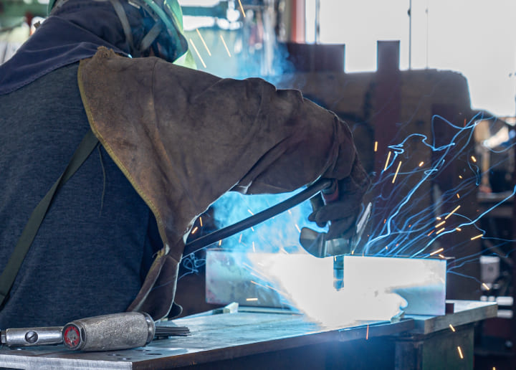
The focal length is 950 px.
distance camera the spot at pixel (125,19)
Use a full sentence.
Along the camera's viewing axis, the spot at pixel (125,19) is 185.4 centimetres out.
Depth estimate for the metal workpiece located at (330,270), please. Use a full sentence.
The range from the camera to the metal workpiece located at (330,270) is 211.9 centimetres.
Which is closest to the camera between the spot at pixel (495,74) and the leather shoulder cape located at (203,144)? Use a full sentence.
Of the leather shoulder cape located at (203,144) and the spot at pixel (495,74), the one nearer the lens is the leather shoulder cape located at (203,144).
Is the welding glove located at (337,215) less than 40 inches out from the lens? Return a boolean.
False
